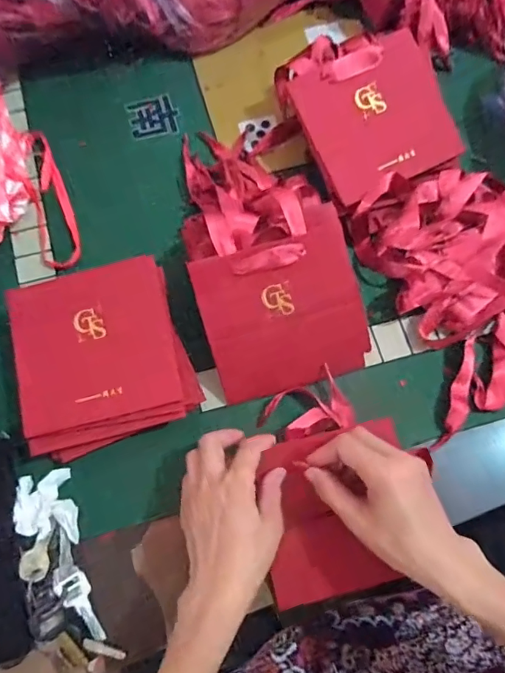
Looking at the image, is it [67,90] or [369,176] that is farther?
[67,90]

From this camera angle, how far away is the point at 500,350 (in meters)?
0.455

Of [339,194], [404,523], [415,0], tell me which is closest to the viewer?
[404,523]

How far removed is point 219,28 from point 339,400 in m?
0.449

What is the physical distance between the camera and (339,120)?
495mm

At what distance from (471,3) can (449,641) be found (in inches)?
27.03

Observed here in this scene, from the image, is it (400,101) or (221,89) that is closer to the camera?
(400,101)

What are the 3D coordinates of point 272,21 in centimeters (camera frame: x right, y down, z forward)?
(2.5, -38.0, 60.7)

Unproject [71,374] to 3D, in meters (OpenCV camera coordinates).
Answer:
(-0.160, 0.035, 0.421)

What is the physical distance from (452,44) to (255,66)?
23.6 centimetres

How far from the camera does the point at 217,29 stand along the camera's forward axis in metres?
0.575

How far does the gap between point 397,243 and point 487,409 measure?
182 millimetres

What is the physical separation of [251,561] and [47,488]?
0.198m

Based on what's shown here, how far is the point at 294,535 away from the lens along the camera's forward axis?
0.403 m

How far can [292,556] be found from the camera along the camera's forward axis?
1.312 feet

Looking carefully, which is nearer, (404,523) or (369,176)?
(404,523)

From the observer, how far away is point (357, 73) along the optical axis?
1.627ft

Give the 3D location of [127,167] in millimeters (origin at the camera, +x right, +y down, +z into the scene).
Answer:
(-153, -205, 602)

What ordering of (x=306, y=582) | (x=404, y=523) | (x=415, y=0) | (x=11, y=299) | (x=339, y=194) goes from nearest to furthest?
(x=404, y=523) < (x=306, y=582) < (x=11, y=299) < (x=339, y=194) < (x=415, y=0)

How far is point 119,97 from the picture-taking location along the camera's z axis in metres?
0.572

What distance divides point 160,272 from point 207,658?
0.318 meters

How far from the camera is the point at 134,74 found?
0.571 metres

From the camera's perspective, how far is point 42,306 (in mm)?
439
